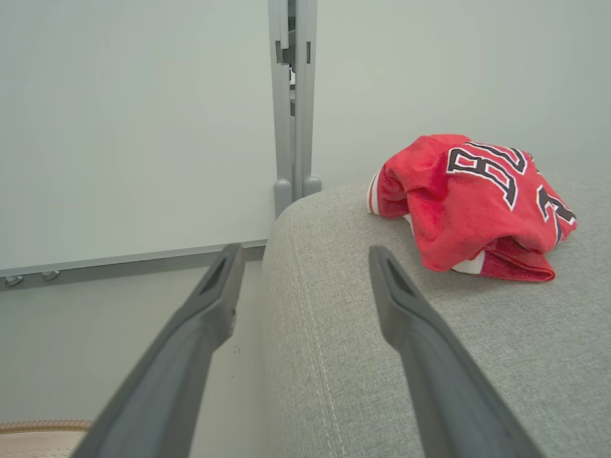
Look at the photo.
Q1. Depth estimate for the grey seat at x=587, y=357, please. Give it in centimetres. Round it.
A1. That's 20 centimetres.

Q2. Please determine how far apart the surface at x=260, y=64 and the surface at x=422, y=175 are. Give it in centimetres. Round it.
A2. Close to 42 centimetres.

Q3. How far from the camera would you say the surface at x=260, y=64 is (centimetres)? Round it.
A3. It's 55 centimetres away.

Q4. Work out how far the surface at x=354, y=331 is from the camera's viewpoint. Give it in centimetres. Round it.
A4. I'd estimate 24 centimetres.

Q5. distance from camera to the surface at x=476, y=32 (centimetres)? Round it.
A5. 59 centimetres or so.

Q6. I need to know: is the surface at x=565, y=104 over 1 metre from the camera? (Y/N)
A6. N

